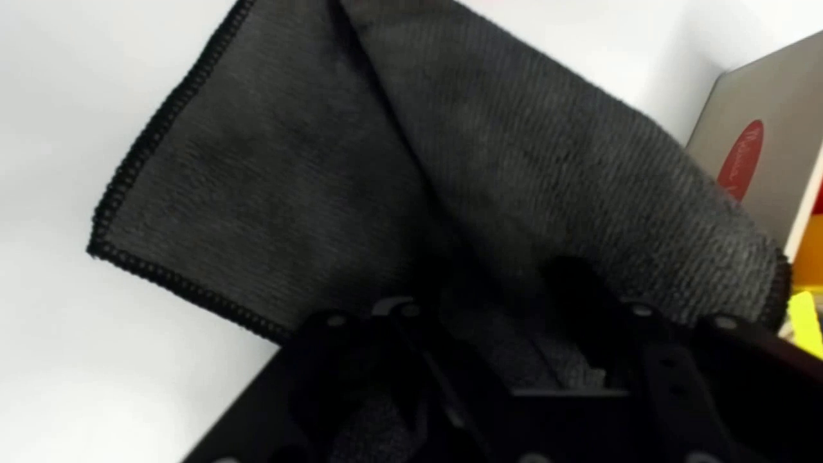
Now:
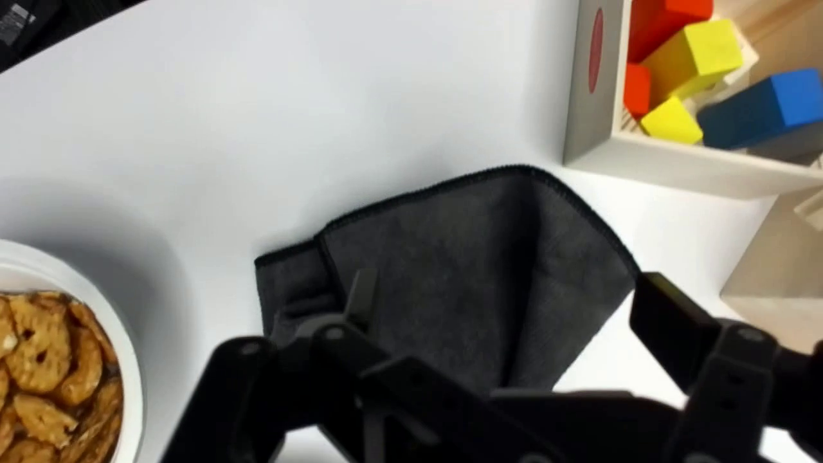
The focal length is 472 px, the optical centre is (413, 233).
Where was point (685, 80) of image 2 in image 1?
out of view
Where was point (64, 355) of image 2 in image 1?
out of view
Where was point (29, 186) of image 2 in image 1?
out of view
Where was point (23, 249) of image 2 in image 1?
out of view
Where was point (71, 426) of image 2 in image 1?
out of view
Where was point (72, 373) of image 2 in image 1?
out of view
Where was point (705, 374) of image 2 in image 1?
on the gripper
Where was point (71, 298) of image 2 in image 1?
out of view
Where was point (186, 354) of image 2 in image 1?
out of view
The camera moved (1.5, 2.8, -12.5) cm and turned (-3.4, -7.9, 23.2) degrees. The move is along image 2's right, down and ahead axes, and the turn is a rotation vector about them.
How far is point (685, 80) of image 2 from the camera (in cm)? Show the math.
Match in image 1: out of view, so can't triangulate
Depth by eye: about 26.7 cm
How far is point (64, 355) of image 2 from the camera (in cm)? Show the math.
Match in image 1: out of view, so can't triangulate
Depth by eye: about 22.3 cm
